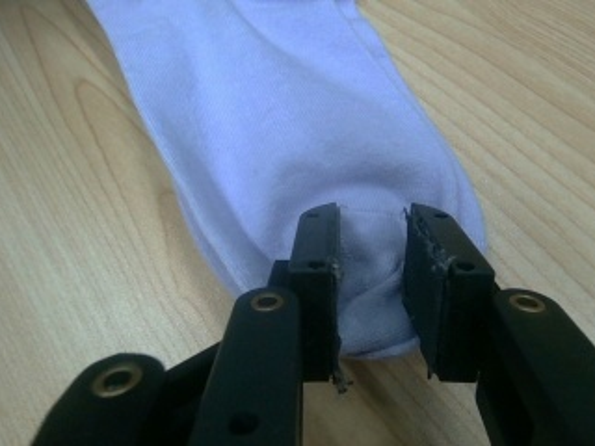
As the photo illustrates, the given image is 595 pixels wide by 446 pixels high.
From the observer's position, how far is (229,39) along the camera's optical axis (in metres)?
0.13

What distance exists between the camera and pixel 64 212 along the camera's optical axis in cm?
12.9

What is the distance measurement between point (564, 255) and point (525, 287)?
1.6 centimetres

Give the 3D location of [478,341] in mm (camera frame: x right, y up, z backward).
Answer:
(32, -21, -69)

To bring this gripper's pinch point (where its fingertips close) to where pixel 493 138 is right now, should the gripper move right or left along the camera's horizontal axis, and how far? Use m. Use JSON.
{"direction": "right", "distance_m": 0.045}

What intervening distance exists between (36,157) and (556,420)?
0.15 meters

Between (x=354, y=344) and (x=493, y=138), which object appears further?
(x=493, y=138)

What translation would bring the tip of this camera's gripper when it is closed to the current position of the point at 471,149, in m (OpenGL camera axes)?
(0.037, 0.030, -0.014)

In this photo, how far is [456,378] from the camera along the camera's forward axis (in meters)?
0.07

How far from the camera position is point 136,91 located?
0.13m

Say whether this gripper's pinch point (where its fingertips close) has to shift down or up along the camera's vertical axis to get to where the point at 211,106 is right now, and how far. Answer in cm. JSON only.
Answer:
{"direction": "up", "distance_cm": 4.0}

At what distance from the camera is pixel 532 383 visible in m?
0.05

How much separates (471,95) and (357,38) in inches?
1.71

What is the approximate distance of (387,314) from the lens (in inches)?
3.57

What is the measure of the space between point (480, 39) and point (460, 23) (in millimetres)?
11

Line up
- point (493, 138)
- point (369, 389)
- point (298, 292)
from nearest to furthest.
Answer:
1. point (298, 292)
2. point (369, 389)
3. point (493, 138)

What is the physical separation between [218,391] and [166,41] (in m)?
0.12

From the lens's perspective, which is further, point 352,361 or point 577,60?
point 577,60

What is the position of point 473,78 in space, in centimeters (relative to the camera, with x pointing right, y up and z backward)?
(6.2, 5.1, -13.6)

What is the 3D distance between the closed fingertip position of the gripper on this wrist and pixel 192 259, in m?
0.05

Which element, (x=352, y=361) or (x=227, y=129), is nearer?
(x=352, y=361)

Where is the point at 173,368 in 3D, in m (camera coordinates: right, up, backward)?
(-0.019, -0.023, -0.064)

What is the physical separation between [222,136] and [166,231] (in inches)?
1.30

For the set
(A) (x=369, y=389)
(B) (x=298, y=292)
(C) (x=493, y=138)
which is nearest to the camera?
(B) (x=298, y=292)

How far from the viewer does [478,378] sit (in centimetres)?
7.0

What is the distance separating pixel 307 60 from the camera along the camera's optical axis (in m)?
0.13

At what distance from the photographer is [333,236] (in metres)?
0.08
